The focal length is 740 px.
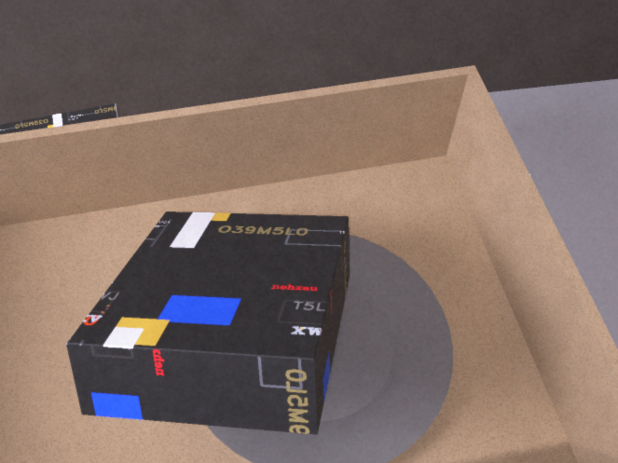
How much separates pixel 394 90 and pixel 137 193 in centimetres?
27.2

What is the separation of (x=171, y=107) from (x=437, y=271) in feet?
2.34

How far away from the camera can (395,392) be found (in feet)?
2.09

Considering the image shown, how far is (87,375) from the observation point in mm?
500

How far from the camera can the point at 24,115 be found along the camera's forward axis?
1.24m

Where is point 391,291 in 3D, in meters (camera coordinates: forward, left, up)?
(0.691, -0.076, -0.055)

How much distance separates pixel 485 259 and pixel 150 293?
34.1cm

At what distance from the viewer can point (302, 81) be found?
1.28 m

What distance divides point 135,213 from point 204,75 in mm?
543

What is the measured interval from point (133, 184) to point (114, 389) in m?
0.28

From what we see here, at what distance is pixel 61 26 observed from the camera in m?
1.11

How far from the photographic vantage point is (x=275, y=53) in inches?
47.99

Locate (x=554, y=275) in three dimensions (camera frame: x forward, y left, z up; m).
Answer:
(0.602, -0.195, -0.035)

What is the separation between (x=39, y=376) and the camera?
2.110 feet

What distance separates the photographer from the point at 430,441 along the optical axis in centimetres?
62.2

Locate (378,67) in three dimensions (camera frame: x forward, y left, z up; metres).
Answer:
(1.283, -0.120, 0.282)

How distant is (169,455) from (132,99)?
782 millimetres

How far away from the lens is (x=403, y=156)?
30.96 inches
